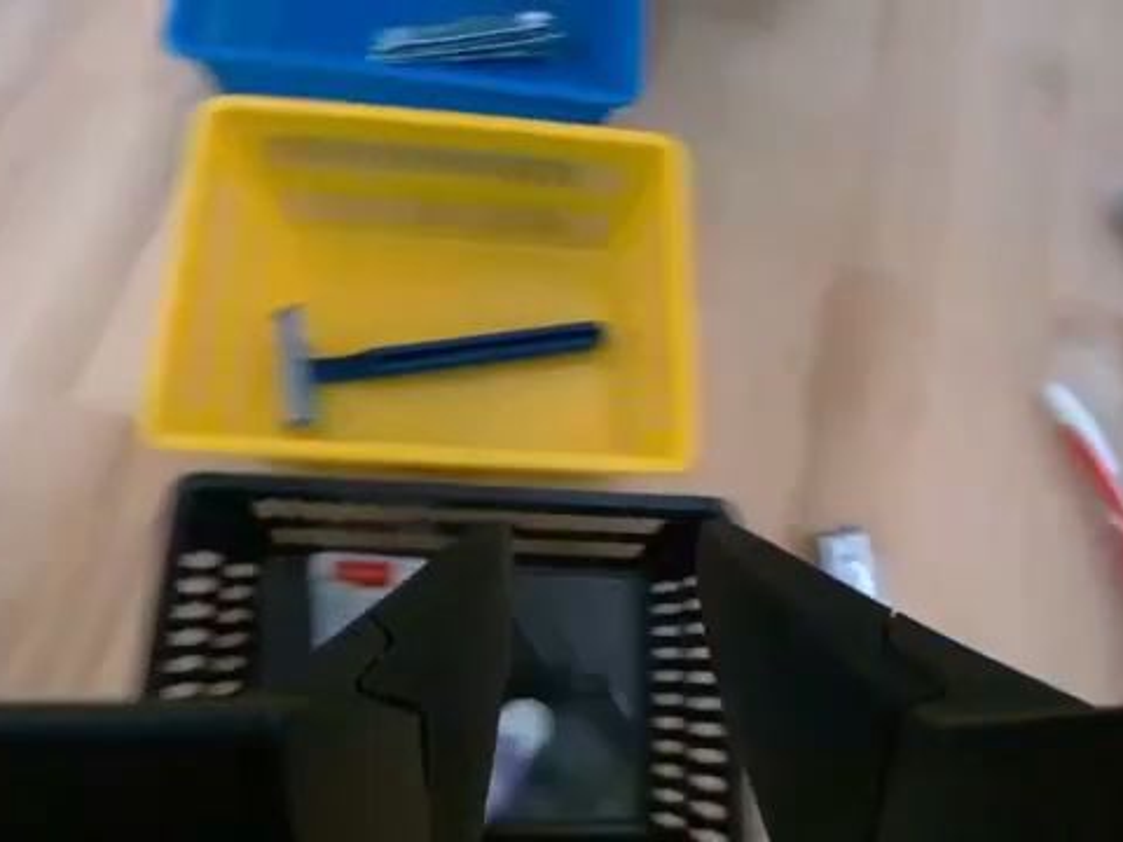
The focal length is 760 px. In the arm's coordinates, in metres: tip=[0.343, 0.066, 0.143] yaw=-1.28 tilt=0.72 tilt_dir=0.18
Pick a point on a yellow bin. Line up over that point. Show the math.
Yellow bin: at (431, 223)
Spot straight below the gripper: (528, 650)
Offset right in the picture ≈ -0.039 m
Offset up in the picture ≈ 0.149 m
Picture right, in the arm's axes = (cos(yaw), sin(yaw)) = (cos(-1.28), sin(-1.28)) = (0.287, -0.958)
Picture up, in the arm's axes = (-sin(yaw), cos(yaw)) = (0.958, 0.287)
Move = offset right · picture right + offset up · picture up = -0.039 · (0.287, -0.958) + 0.149 · (0.958, 0.287) = (0.132, 0.080) m
New position = tip + move = (0.343, 0.066) + (0.132, 0.080) = (0.475, 0.146) m
Distance to move = √(0.132² + 0.080²) = 0.154 m
Lined up to begin with (within 0.02 m)? 0.154 ≥ 0.02, so no
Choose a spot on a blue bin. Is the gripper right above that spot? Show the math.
Blue bin: at (317, 61)
Spot straight below the gripper: (528, 650)
Offset right in the picture ≈ -0.074 m
Offset up in the picture ≈ 0.174 m
Picture right, in the arm's axes = (cos(yaw), sin(yaw)) = (cos(-1.28), sin(-1.28)) = (0.287, -0.958)
Picture up, in the arm's axes = (-sin(yaw), cos(yaw)) = (0.958, 0.287)
Move = offset right · picture right + offset up · picture up = -0.074 · (0.287, -0.958) + 0.174 · (0.958, 0.287) = (0.145, 0.121) m
New position = tip + move = (0.343, 0.066) + (0.145, 0.121) = (0.488, 0.187) m
Distance to move = √(0.145² + 0.121²) = 0.189 m
Lined up (within 0.02 m)? 0.189 ≥ 0.02, so no
